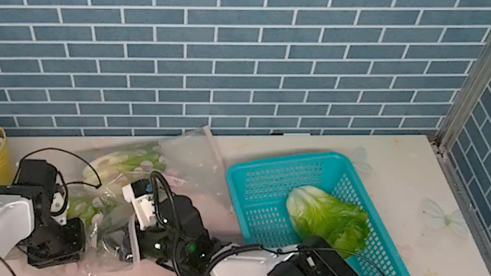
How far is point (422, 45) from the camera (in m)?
1.080
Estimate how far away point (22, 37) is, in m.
1.056
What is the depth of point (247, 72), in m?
1.124
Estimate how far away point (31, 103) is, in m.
1.193
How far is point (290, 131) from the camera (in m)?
1.281
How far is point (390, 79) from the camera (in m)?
1.146
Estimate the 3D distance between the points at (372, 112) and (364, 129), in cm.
5.1
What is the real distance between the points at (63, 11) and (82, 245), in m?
0.470
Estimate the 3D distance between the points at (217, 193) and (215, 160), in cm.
13.2
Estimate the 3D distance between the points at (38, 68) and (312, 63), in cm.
59.4
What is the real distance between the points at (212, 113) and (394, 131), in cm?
45.8
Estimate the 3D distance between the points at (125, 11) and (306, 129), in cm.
53.2
